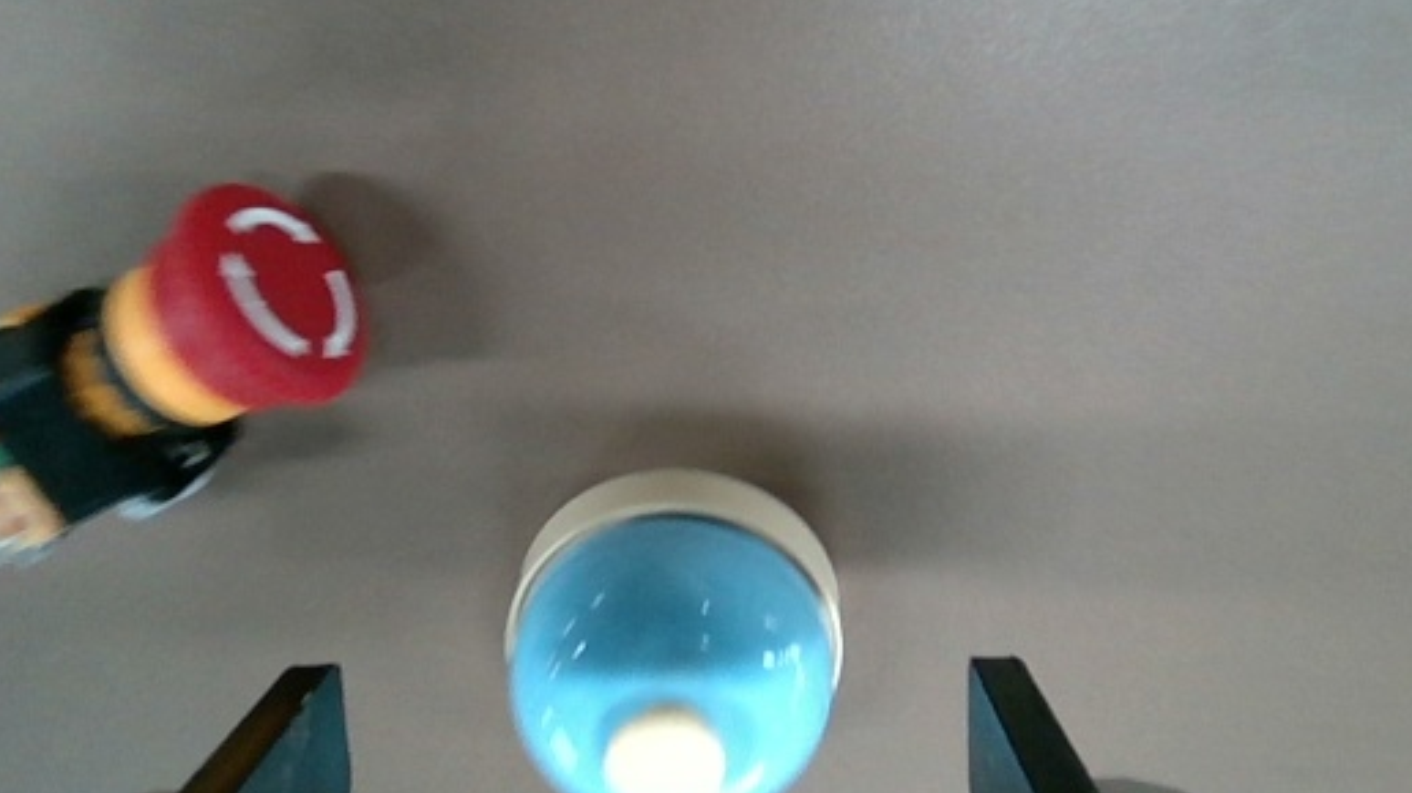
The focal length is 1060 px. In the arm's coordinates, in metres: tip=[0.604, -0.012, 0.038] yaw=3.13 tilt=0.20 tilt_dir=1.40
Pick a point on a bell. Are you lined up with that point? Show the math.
Bell: at (674, 652)
Spot straight below the gripper: (661, 642)
Error right in the picture ≈ 0.002 m
Error up in the picture ≈ -0.002 m
Picture right, in the arm's axes = (cos(yaw), sin(yaw)) = (cos(3.13), sin(3.13)) = (-1.000, 0.012)
Picture up, in the arm's axes = (-sin(yaw), cos(yaw)) = (-0.012, -1.000)
Move = error right * picture right + error up * picture up = 0.002 * (-1.000, 0.012) + (-0.002) * (-0.012, -1.000) = (-0.002, 0.002) m
Target = tip + move = (0.604, -0.012) + (-0.002, 0.002) = (0.602, -0.010) m
Distance to move = sqrt((-0.002)^2 + 0.002^2) = 0.003 m
Lined up (within 0.02 m)? 0.003 < 0.02, so yes
